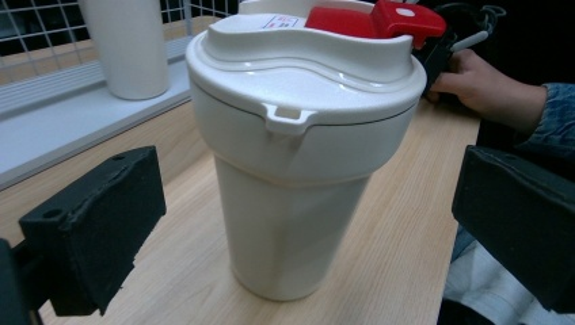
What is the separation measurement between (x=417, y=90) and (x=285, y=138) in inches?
1.91

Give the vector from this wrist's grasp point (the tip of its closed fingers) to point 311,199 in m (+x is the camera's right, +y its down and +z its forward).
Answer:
(0.000, 0.013, 0.006)

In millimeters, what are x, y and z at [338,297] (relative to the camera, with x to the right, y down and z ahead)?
(32, 85, 185)

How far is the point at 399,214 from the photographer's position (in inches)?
9.62

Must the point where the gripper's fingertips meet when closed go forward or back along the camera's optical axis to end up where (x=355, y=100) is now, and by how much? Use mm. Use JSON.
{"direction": "back", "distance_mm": 20}

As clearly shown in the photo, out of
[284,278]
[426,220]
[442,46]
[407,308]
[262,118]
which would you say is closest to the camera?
[262,118]

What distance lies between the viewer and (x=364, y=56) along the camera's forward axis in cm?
9.6

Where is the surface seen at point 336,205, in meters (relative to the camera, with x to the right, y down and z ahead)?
(0.021, 0.018, 0.126)

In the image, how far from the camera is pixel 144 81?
30.6 centimetres

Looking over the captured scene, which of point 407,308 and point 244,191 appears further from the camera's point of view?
point 407,308

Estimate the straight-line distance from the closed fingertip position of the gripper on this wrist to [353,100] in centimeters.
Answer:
3.1

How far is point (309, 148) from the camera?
3.76 inches

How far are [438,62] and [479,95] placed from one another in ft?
0.23

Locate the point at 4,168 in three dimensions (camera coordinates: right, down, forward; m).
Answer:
(-0.217, 0.004, 0.224)

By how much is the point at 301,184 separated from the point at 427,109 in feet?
1.17

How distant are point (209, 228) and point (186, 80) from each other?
0.23m

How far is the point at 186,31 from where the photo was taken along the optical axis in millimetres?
526

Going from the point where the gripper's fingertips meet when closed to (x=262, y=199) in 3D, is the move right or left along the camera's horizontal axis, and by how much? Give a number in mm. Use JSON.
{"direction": "left", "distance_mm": 20}

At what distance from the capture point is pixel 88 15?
26.0 centimetres

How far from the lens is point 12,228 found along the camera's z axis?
0.665ft

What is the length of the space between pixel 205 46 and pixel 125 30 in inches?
8.49

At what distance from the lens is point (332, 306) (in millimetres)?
180

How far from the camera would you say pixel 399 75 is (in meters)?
0.10

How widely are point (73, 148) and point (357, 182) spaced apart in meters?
0.26

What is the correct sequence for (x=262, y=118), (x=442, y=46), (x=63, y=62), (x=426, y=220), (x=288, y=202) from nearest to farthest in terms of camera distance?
(x=262, y=118)
(x=288, y=202)
(x=426, y=220)
(x=442, y=46)
(x=63, y=62)

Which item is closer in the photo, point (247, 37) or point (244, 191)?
point (247, 37)

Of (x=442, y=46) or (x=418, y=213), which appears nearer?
(x=418, y=213)
